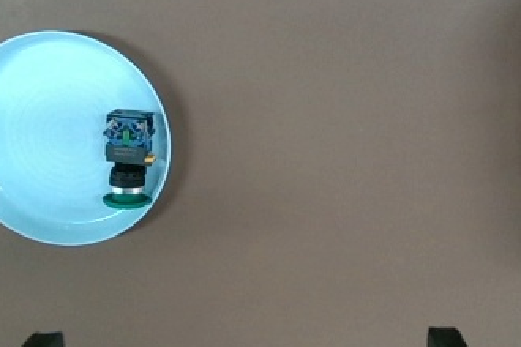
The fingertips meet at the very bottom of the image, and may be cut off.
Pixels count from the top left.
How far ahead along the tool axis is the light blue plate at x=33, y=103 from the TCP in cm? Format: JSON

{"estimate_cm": 36.2}

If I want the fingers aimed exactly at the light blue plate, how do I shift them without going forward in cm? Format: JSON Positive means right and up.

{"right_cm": -20.8, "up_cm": 3.7}

